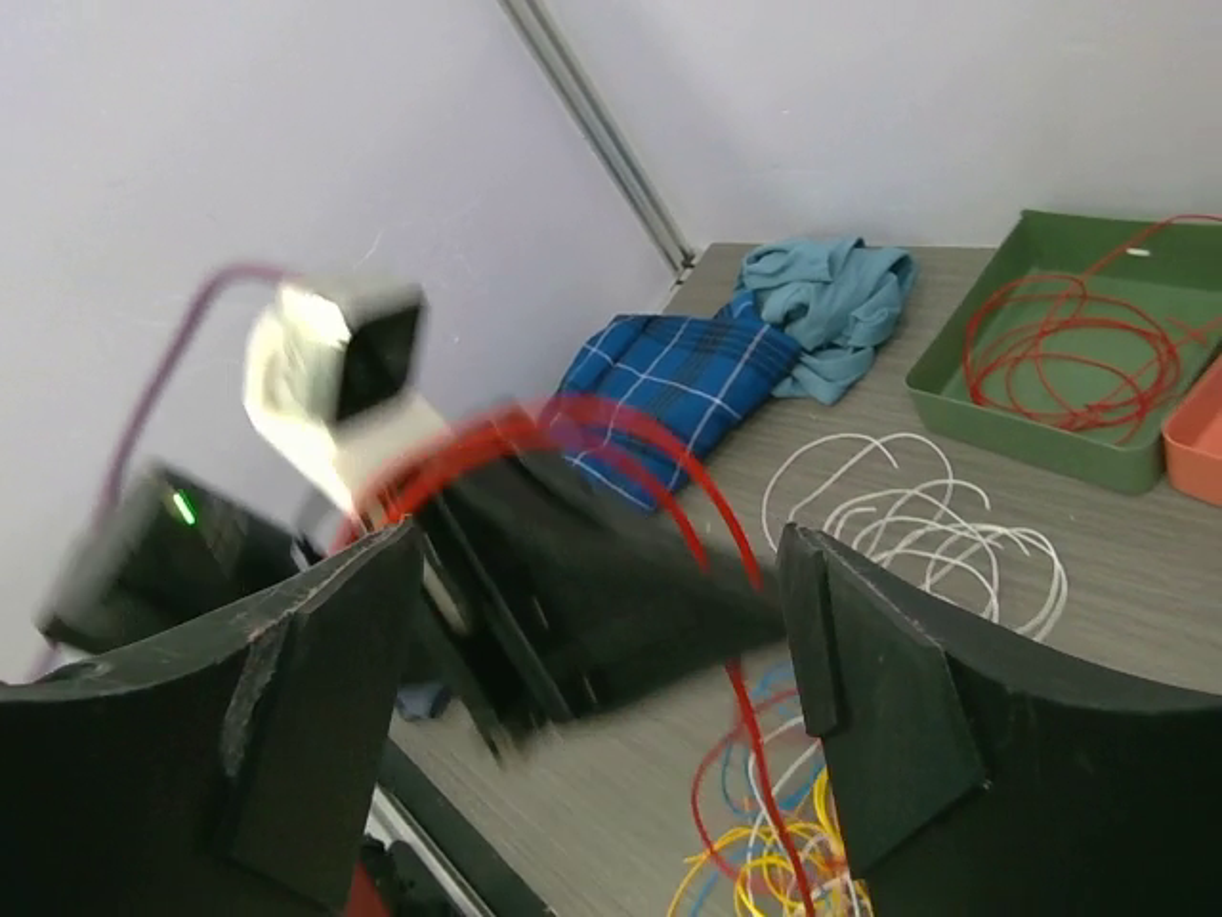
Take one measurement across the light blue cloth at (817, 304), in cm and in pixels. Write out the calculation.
Actual size ≈ 15.9 cm
Endpoints: (787, 396), (839, 240)
Size in pixels = √((839 − 787)² + (396 − 240)²) = 164 px
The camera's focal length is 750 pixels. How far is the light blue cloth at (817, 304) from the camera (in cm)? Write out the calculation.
Depth = focal length × actual size ÷ size in pixels = 750 × 15.9 ÷ 164 = 72.7 cm
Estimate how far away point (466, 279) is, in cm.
82.5
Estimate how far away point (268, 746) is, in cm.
8.7
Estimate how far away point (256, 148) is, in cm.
65.9
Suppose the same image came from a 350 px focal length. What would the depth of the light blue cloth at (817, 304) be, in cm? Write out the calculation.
Depth = focal length × actual size ÷ size in pixels = 350 × 15.9 ÷ 164 = 33.9 cm
